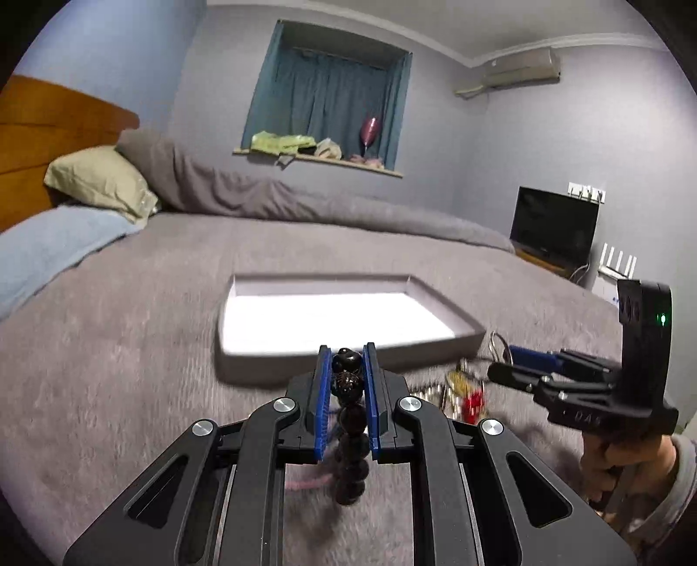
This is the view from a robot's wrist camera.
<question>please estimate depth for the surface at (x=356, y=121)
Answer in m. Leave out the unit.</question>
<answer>2.70</answer>
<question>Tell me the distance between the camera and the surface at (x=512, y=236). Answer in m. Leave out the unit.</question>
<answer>1.82</answer>
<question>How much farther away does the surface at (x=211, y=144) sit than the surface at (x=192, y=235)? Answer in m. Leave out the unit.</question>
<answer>1.26</answer>
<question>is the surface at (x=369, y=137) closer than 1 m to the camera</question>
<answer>no</answer>
